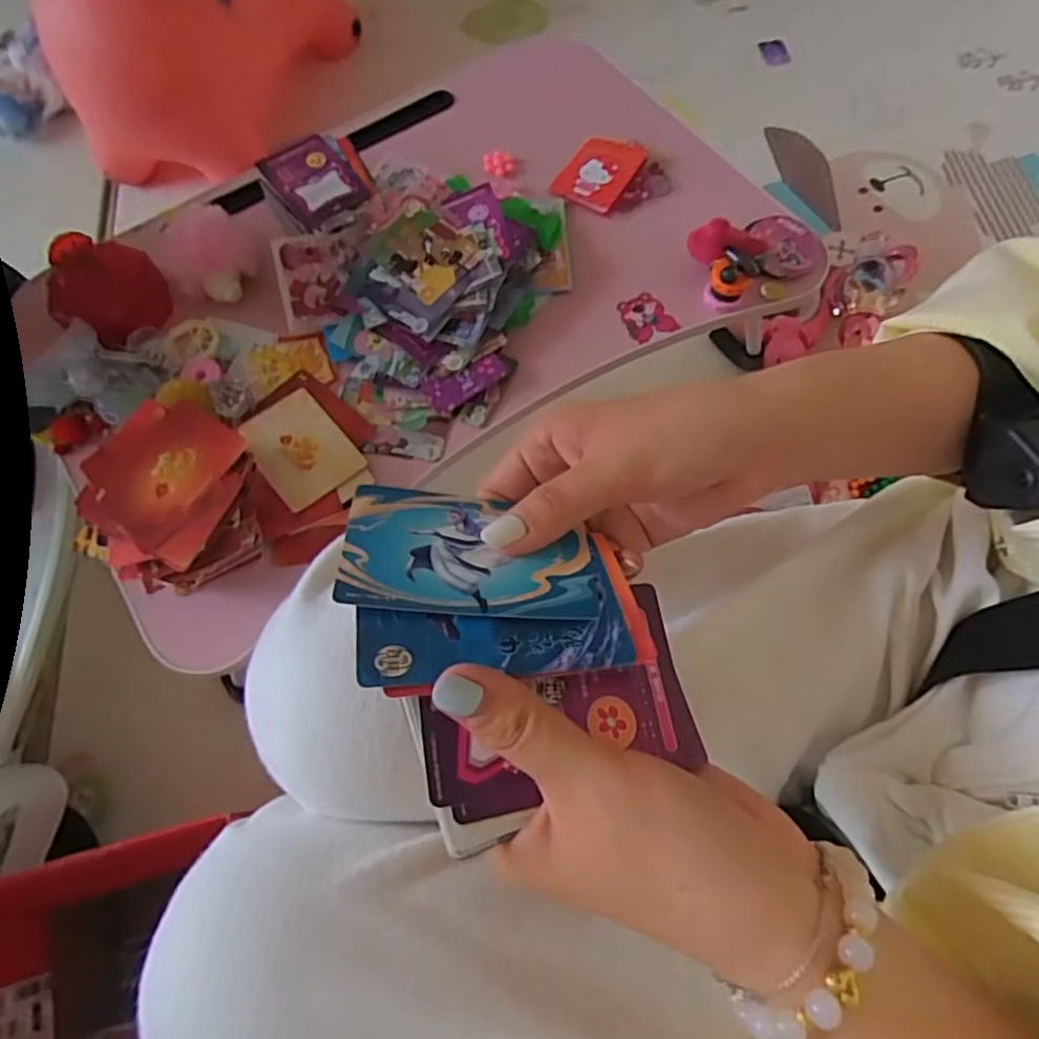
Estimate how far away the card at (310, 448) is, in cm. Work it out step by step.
Endpoints: (269, 402), (340, 488)
True size ≈ 8.0 cm
Apparent size = √((340 − 269)² + (488 − 402)²) = 112 px
Focal length ≈ 670 px
Distance from the camera = focal length × true size ÷ apparent size = 670 × 8.0 ÷ 112 = 47.9 cm
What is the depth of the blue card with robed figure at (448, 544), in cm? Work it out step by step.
Endpoints: (343, 545), (596, 573)
True size ≈ 8.9 cm
Apparent size = √((596 − 343)² + (573 − 545)²) = 255 px
Distance from the camera = focal length × true size ÷ apparent size = 670 × 8.9 ÷ 255 = 23.4 cm
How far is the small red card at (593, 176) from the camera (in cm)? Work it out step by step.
Endpoints: (622, 140), (578, 205)
True size ≈ 6.7 cm
Apparent size = √((622 − 578)² + (205 − 140)²) = 78 px
Distance from the camera = focal length × true size ÷ apparent size = 670 × 6.7 ÷ 78 = 57.6 cm
